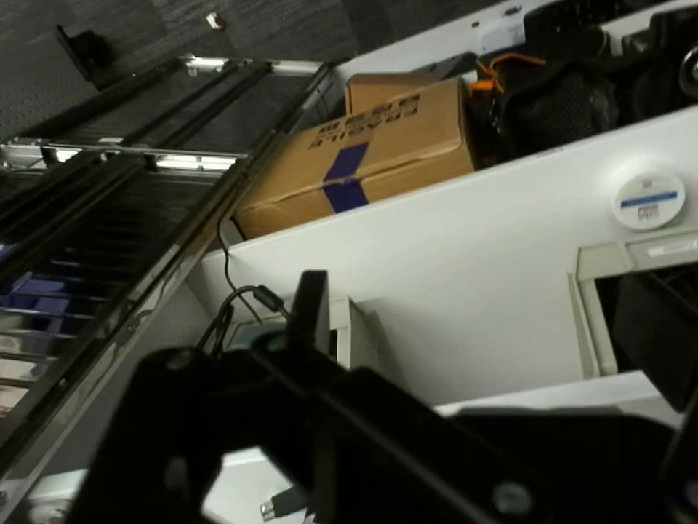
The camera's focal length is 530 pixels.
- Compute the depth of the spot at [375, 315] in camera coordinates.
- Close to 690 mm.
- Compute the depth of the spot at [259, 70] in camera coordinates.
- Close to 1371 mm.
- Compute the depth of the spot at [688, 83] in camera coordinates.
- Close to 646 mm.
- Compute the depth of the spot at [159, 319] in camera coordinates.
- Close to 613 mm.
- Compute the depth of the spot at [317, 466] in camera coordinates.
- Close to 98 mm.
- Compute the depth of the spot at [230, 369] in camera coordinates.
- Close to 115 mm.
